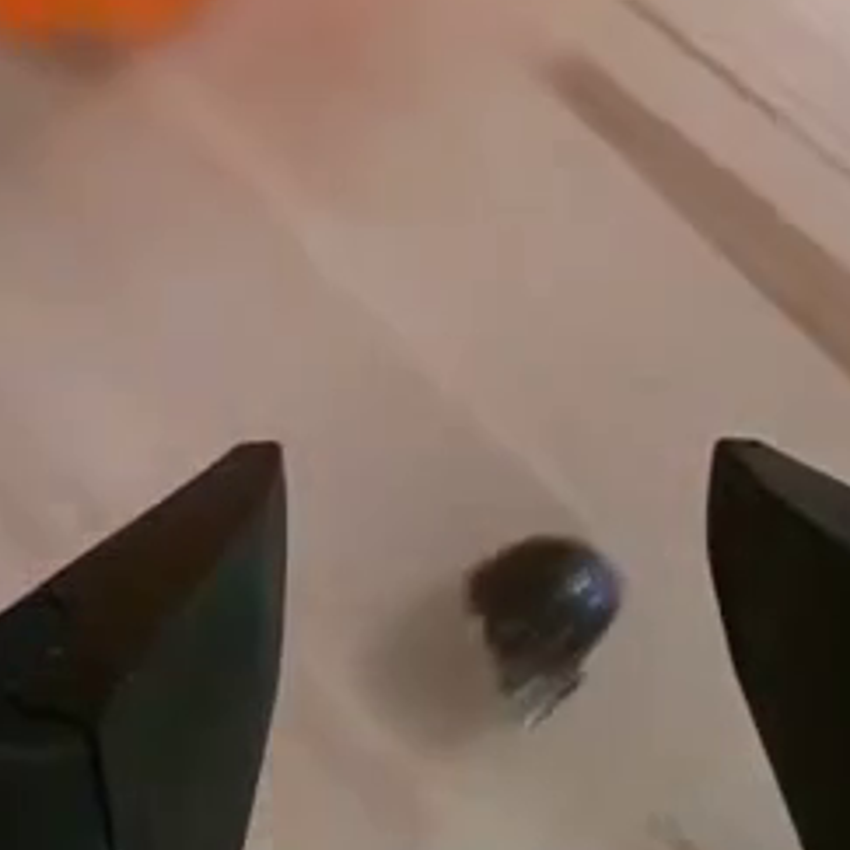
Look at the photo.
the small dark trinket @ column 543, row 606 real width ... 21 mm.
